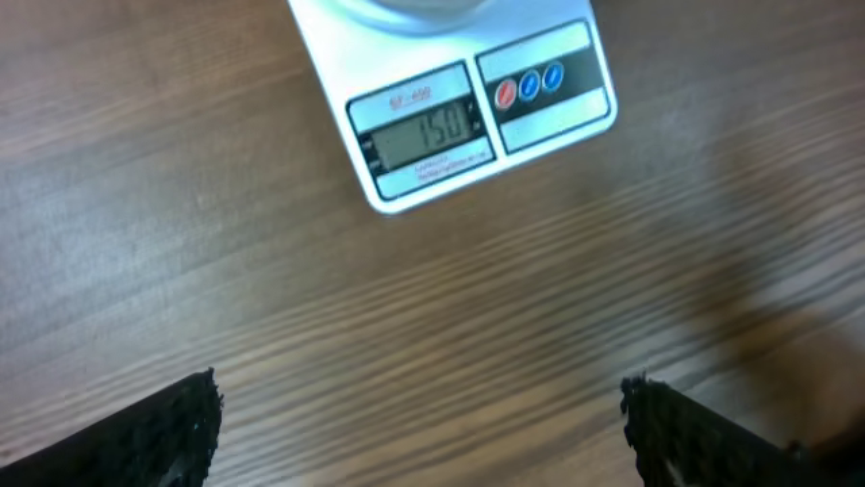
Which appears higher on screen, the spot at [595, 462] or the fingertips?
the fingertips

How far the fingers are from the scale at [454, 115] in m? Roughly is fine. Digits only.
0.17

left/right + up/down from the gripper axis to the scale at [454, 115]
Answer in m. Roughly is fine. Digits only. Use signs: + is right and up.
(0.01, 0.03)

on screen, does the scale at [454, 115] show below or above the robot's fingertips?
above

